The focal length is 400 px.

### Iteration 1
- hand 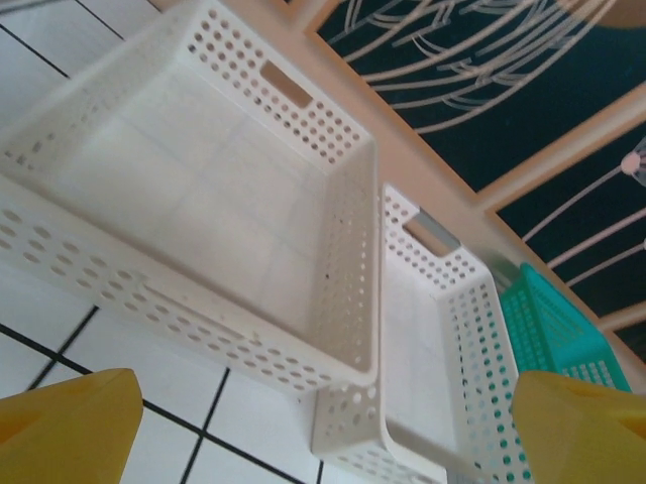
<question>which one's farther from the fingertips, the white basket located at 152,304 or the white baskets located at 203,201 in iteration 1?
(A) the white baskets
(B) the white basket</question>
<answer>A</answer>

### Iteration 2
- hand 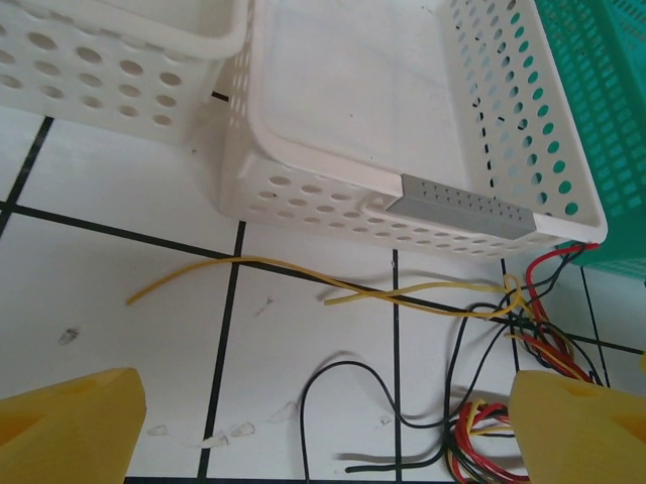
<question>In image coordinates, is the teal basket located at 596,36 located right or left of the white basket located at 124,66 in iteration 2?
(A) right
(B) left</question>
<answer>A</answer>
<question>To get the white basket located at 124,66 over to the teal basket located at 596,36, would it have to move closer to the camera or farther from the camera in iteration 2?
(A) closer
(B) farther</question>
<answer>B</answer>
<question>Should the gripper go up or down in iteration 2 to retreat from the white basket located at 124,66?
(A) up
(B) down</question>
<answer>B</answer>
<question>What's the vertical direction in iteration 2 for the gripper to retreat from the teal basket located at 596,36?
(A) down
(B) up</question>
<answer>A</answer>
